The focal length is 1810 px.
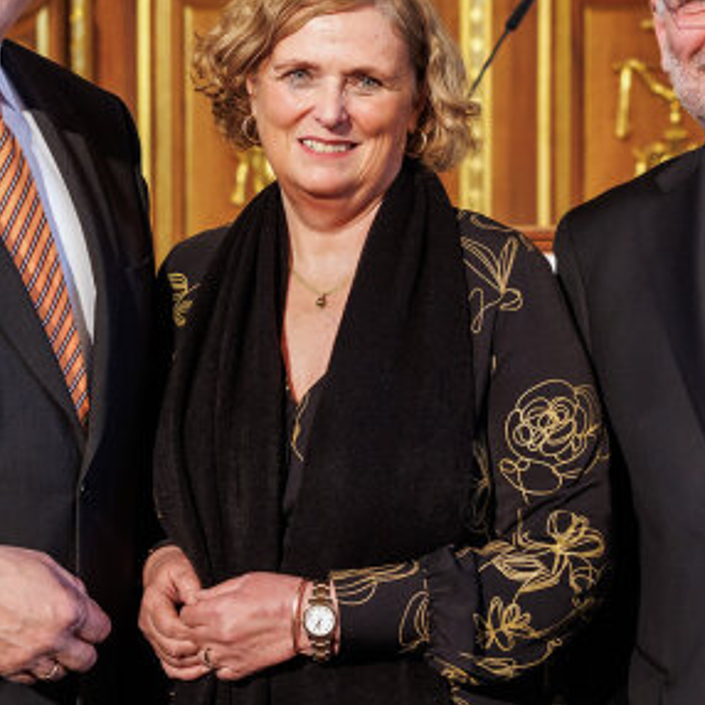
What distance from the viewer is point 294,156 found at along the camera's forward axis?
6.21 ft

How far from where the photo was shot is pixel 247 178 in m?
4.89

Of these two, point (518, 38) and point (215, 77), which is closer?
point (215, 77)

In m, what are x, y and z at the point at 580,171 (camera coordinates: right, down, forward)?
(0.62, -0.50, 4.95)

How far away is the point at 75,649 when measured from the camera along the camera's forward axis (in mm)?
1616

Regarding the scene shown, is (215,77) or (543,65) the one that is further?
(543,65)

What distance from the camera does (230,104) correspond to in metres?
2.01

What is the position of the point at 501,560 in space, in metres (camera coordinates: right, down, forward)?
(0.14, 0.20, 1.74)

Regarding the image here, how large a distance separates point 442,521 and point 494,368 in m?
0.17

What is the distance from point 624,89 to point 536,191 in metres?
0.37

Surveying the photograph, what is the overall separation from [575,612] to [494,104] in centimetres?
332

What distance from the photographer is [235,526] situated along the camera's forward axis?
179cm

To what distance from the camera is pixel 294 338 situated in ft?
6.30

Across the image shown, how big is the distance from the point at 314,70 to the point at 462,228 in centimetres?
23

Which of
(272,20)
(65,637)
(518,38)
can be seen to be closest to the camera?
(65,637)

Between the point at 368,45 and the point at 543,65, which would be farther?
the point at 543,65

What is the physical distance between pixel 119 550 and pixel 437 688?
346mm

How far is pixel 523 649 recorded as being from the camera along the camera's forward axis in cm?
172

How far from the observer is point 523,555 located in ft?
5.70

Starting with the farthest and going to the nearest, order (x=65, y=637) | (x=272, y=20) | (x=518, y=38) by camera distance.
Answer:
(x=518, y=38)
(x=272, y=20)
(x=65, y=637)

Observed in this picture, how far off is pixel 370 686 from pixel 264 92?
2.06 feet

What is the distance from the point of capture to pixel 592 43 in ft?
16.2

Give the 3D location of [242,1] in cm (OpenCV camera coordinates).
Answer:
(-12, -38, 192)
